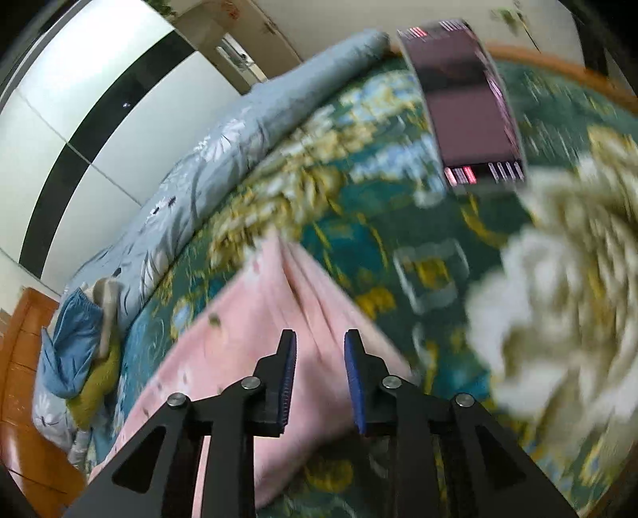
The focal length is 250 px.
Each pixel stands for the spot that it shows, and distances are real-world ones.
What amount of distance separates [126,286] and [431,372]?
0.623 metres

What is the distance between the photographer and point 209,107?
124.3cm

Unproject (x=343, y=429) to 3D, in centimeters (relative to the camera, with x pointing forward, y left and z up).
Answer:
(13.7, -1.6, -10.0)

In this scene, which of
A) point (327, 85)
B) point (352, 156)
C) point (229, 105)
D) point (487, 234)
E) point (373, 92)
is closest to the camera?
point (487, 234)

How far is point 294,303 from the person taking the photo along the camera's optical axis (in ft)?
0.607

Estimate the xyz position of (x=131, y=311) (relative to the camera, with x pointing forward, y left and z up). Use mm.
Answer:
(442, 430, -83)

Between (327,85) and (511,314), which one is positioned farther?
(327,85)

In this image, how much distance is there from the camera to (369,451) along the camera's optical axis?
12.4 centimetres

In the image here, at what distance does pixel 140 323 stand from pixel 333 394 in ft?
1.612

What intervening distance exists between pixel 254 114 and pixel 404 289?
0.460 meters

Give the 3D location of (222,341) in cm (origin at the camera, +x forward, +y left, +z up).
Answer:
(20.5, 8.7, -5.9)

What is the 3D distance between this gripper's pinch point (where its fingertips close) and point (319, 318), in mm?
43

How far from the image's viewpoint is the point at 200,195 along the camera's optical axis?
0.403 metres

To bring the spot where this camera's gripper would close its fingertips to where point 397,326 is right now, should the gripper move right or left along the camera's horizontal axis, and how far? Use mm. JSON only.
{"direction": "right", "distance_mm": 51}

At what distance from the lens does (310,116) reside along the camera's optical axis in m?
0.413

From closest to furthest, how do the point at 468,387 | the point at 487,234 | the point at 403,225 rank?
the point at 468,387
the point at 487,234
the point at 403,225

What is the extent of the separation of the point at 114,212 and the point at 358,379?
1.888 m

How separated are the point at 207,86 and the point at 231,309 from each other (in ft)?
5.676

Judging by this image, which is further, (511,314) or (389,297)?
(389,297)

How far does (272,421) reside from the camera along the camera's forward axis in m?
0.065

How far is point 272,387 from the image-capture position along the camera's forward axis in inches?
3.13

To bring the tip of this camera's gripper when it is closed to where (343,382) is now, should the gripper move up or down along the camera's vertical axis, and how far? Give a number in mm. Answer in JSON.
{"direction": "down", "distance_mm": 31}

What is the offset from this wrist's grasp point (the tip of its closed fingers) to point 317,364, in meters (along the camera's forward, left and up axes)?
(0.026, 0.002, -0.022)

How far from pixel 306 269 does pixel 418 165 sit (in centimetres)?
14.9

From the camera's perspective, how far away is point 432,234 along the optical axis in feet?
0.560

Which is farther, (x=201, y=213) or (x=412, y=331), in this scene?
(x=201, y=213)

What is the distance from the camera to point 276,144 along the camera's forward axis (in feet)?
1.370
